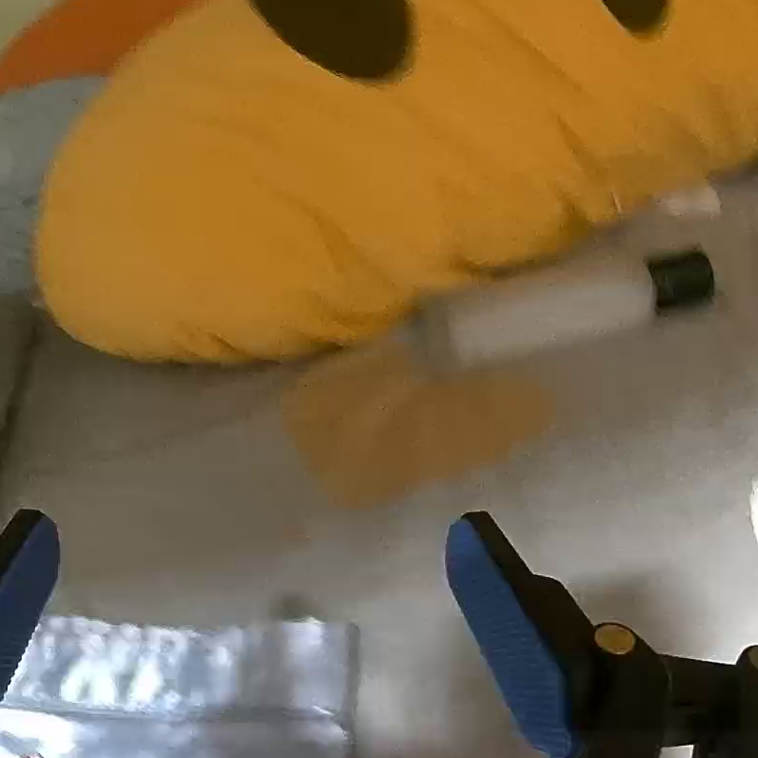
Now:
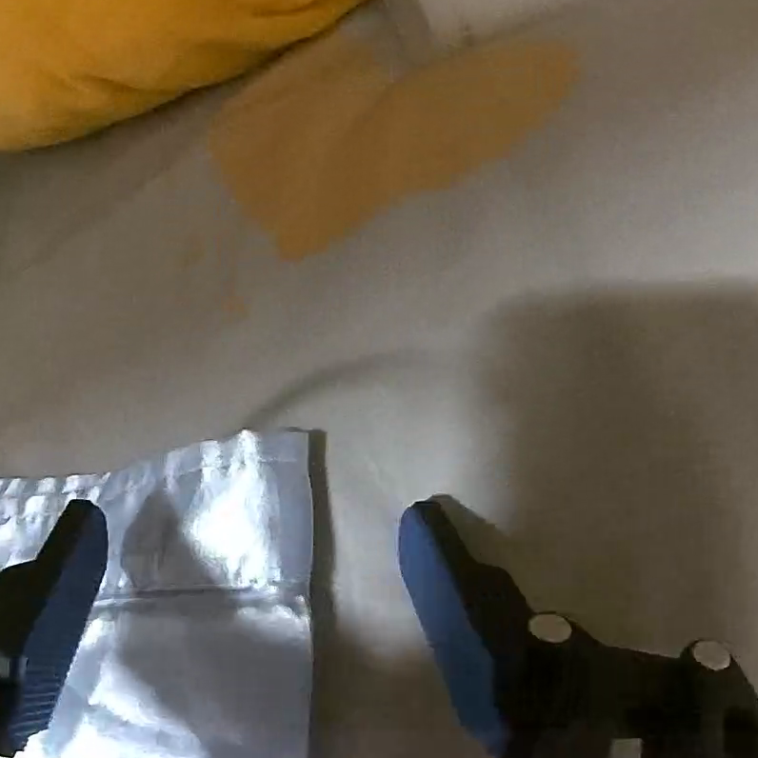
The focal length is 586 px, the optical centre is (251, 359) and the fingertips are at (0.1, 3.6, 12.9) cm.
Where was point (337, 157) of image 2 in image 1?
[375, 437]
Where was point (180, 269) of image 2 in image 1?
[254, 496]
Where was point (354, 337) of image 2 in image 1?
[384, 572]
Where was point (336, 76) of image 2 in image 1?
[382, 375]
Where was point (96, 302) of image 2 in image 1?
[178, 502]
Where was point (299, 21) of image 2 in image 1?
[365, 330]
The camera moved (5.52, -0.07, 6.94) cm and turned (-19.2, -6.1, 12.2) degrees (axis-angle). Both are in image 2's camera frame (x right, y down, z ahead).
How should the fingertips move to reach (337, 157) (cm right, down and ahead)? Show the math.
In image 1: (375, 437)
Lens distortion: small
Without the rotation = (375, 437) rotated by (19.2, 6.1, -12.2) degrees = (438, 202)
Parallax in x = 438 − 337 = 101 px
Pixels from centre = 438 − 251 = 187 px
Depth = (focal length × move right − pixels from centre × move ahead) ÷ parallax = (586 × 5.52 − 187 × 6.94) ÷ 101 = (3234.72 − 1297.78) ÷ 101 = 1936.94 ÷ 101 = 19.2 cm
Right of the camera ≈ 2.9 cm
Down from the camera ≈ -6.9 cm
From the fingertips = (right, down, depth) − fingertips = (2.9, -6.9, 19.2) − (0.1, 3.6, 12.9) = (2.8, -10.5, 6.3) cm
Would the fingertips close on that exact spot? no
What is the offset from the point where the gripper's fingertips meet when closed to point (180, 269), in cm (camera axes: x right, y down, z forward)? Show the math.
In image 1: (254, 496)
Lens distortion: small
Without the rotation = (254, 496) rotated by (19.2, 6.1, -12.2) degrees = (324, 288)
Parallax in x = 324 − 180 = 144 px
Pixels from centre = 324 − 251 = 73 px
Depth = (focal length × move right − pixels from centre × move ahead) ÷ parallax = (586 × 5.52 − 73 × 6.94) ÷ 144 = (3234.72 − 506.62) ÷ 144 = 2728.1 ÷ 144 = 18.9 cm
Right of the camera = (x − centre x) × depth ÷ focal length = (180 − 251) × 18.9 ÷ 586 = -2.3 cm
Down from the camera = (y − centre y) × depth ÷ focal length = (269 − 359) × 18.9 ÷ 586 = -2.9 cm
From the fingertips = (right, down, depth) − fingertips = (-2.3, -2.9, 18.9) − (0.1, 3.6, 12.9) = (-2.4, -6.5, 6.0) cm
Would the fingertips close on that exact spot? no
